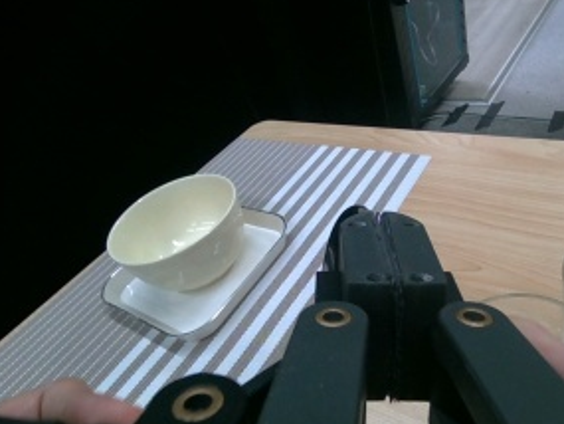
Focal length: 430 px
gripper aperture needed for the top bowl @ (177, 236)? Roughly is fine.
Somewhere near 11 centimetres.
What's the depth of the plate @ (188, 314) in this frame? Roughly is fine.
About 38 centimetres.
